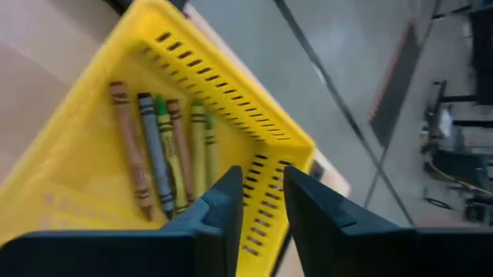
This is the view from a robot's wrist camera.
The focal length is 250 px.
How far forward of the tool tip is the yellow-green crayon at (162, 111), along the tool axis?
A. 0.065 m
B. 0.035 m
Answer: A.
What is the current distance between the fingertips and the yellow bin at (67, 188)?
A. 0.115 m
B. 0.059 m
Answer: A.
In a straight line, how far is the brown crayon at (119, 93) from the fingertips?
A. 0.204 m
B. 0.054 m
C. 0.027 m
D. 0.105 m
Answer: D.
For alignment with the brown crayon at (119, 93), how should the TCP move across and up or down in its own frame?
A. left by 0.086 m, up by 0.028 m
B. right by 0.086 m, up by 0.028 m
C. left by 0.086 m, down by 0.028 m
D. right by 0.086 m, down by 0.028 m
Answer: A.
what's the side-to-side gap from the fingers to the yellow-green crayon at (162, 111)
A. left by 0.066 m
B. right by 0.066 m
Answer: A.
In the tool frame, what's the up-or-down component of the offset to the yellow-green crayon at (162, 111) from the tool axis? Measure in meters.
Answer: Up by 0.014 m
